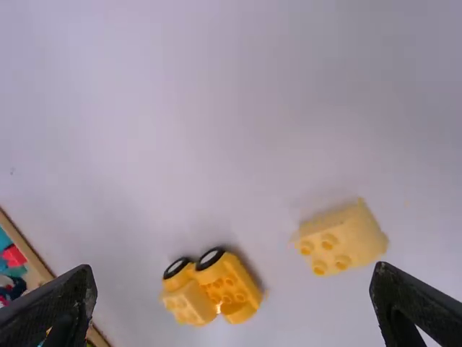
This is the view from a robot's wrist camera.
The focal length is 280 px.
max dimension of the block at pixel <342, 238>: 50 millimeters.
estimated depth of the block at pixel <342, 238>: 167 millimeters.
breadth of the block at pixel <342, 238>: 36 millimeters.
